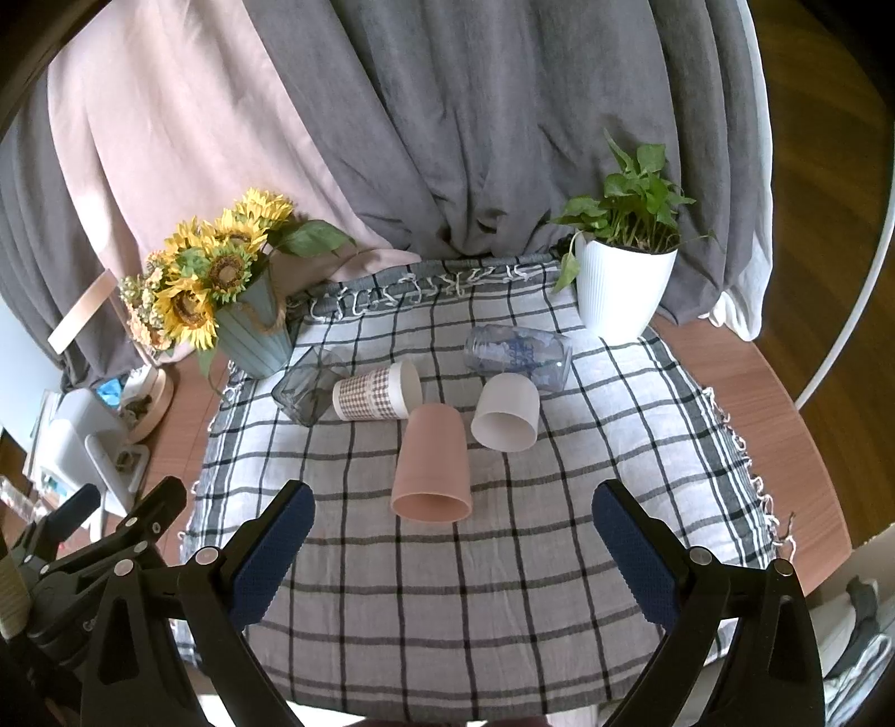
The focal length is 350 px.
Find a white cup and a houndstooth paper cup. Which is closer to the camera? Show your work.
White cup: pixel (507, 414), depth ≈ 33.3 cm
Houndstooth paper cup: pixel (375, 392), depth ≈ 37.2 cm
Compare the depths: 33.3 < 37.2
Closer: white cup
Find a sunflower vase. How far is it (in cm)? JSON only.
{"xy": [252, 330], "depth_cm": 42.5}
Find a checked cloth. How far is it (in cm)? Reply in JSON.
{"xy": [448, 604], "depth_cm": 26.7}
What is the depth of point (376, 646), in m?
0.243
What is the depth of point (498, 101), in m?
0.309
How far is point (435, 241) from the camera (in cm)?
53.2
